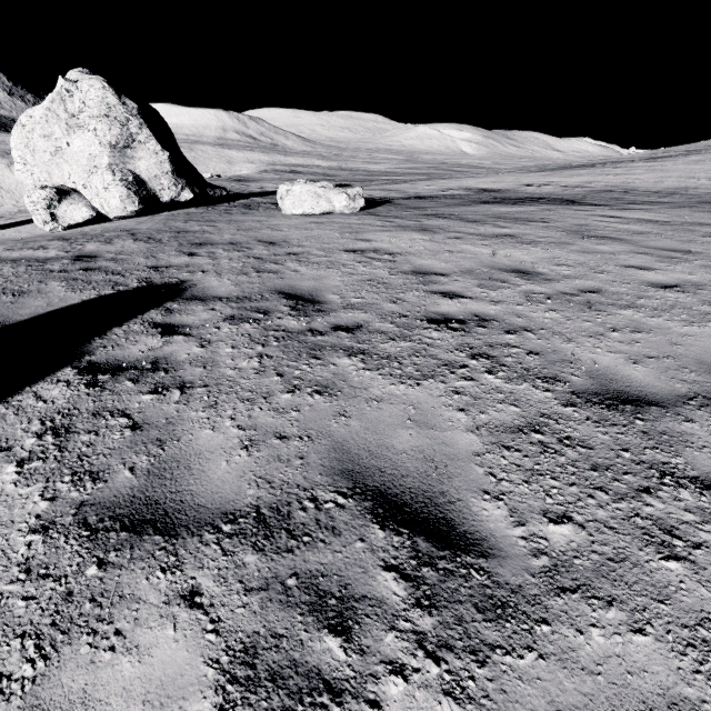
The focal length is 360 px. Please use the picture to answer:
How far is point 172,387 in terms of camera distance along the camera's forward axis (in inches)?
139

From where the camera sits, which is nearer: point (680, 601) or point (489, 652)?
point (489, 652)

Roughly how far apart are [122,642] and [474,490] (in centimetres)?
214

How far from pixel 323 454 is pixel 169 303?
4075mm

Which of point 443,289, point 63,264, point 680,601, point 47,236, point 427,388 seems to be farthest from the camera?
point 47,236

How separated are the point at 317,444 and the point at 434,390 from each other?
4.34 feet

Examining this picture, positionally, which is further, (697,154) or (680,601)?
(697,154)

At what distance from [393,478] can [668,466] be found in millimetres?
2059

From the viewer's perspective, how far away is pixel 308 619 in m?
1.79

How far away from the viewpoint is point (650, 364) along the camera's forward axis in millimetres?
3857

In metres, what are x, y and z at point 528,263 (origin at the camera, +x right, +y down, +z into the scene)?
(3.47, -1.84, 7.14)

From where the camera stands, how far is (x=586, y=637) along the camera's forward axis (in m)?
1.73

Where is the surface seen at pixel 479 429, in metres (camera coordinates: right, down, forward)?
(1.05, 0.63, 3.01)

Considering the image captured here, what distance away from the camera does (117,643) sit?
1.70 metres

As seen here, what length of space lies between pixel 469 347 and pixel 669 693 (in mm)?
3111

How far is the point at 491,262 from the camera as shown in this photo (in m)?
7.25

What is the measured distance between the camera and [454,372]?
3771 millimetres

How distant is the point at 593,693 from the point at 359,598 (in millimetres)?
1090

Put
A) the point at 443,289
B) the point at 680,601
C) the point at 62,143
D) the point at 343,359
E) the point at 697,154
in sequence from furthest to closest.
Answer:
1. the point at 697,154
2. the point at 62,143
3. the point at 443,289
4. the point at 343,359
5. the point at 680,601

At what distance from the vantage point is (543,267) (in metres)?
6.94

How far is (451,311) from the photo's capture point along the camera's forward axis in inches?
203

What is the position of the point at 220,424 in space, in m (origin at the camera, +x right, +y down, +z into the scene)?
(-1.16, 0.60, 3.05)

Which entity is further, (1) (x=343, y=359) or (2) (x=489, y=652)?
(1) (x=343, y=359)
